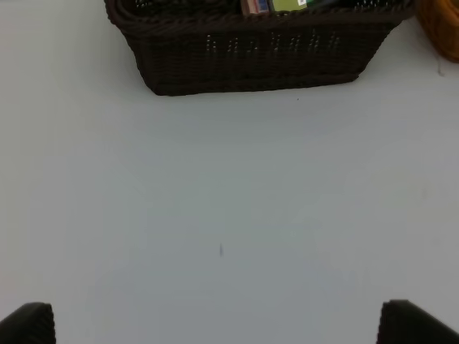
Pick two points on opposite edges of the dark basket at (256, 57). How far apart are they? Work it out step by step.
Physical span ≈ 24.2 cm
Opposite edges: (130, 48), (378, 48)
Span in the image = 378 − 130 = 248 px
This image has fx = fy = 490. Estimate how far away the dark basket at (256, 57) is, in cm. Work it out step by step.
Depth = focal length × physical span ÷ span in the image = 490 × 24.2 ÷ 248 = 47.8 cm
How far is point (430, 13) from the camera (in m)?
0.565
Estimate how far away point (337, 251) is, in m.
0.413
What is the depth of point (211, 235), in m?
0.424
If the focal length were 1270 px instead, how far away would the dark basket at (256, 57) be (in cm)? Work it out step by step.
Depth = focal length × physical span ÷ span in the image = 1270 × 24.2 ÷ 248 = 123.9 cm
